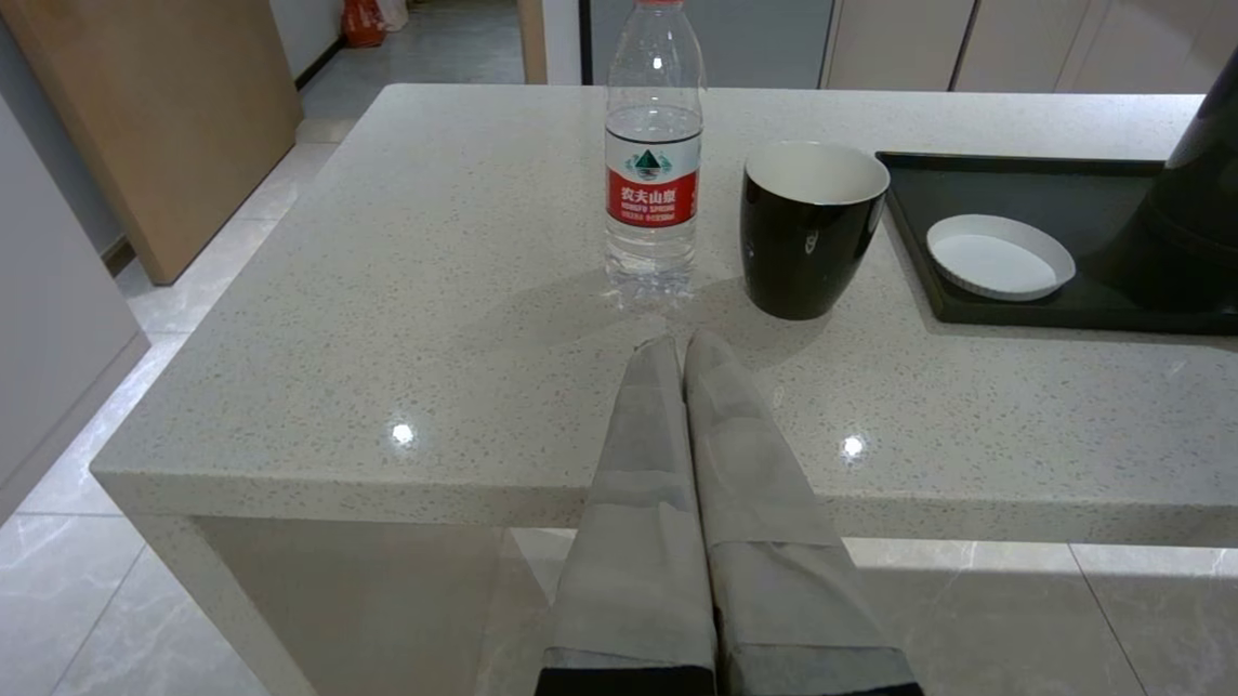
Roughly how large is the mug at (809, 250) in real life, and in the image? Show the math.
Physical span ≈ 12.1 cm
Edge pixels: (804, 318), (819, 142)
Span in the image = sqrt((819 - 804)^2 + (318 - 142)^2) = 177 px
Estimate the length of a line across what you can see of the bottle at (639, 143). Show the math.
Physical span ≈ 5.8 cm
Edge pixels: (606, 142), (700, 145)
Span in the image = sqrt((700 - 606)^2 + (145 - 142)^2) = 94 px
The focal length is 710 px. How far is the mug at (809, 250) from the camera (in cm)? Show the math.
Distance from the camera = focal length * physical span / span in the image = 710 * 12.1 / 177 = 48.5 cm
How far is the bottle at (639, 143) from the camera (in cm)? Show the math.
Distance from the camera = focal length * physical span / span in the image = 710 * 5.8 / 94 = 43.8 cm
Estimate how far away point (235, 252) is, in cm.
207.7
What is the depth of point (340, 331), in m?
0.476
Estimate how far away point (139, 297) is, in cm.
188.7
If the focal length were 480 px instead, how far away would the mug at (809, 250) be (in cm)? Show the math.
Distance from the camera = focal length * physical span / span in the image = 480 * 12.1 / 177 = 32.8 cm
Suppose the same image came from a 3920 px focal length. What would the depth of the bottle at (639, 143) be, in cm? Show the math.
Distance from the camera = focal length * physical span / span in the image = 3920 * 5.8 / 94 = 241.9 cm
